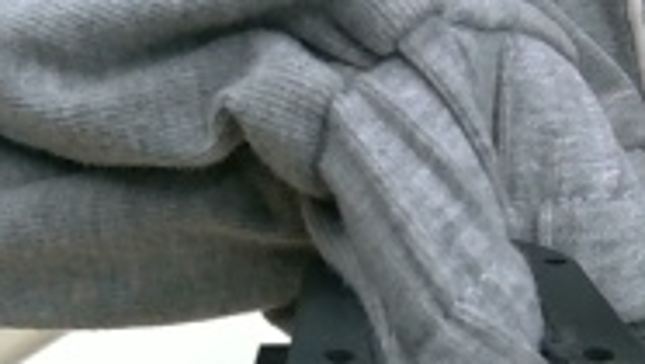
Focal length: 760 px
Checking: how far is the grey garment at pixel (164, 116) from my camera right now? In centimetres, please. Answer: 9.4 cm
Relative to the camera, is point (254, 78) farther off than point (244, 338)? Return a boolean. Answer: false
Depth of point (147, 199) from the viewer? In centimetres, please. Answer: 9.9 cm
